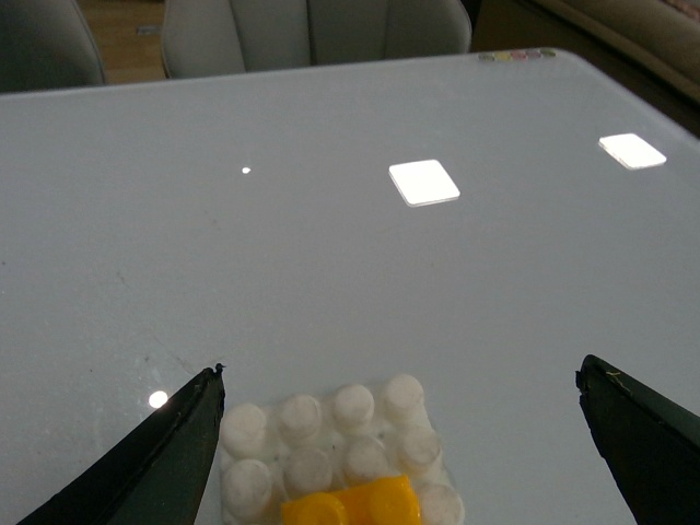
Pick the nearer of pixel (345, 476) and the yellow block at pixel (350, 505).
The yellow block at pixel (350, 505) is the nearer one.

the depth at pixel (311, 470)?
Somewhere near 9.0 in.

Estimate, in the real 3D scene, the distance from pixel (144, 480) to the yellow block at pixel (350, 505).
I get 5.7 in.

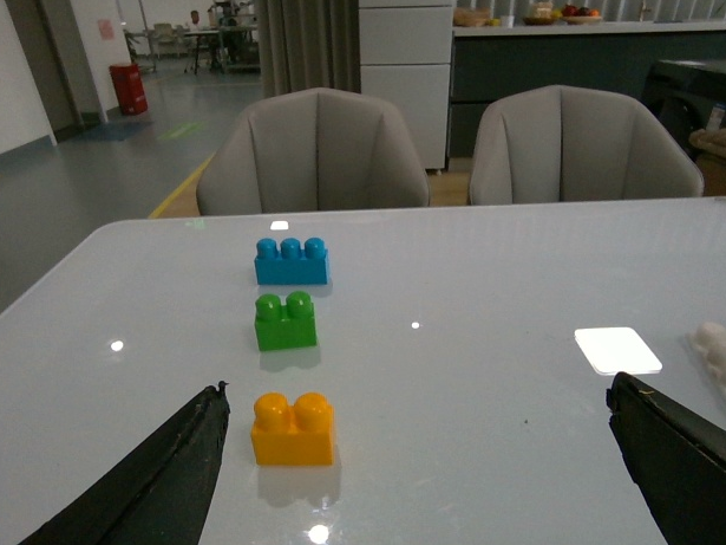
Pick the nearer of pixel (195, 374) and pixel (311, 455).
Pixel (311, 455) is the nearer one.

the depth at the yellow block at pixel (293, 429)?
Somewhere near 14.6 in.

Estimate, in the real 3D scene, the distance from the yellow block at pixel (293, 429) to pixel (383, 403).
I get 4.2 in.

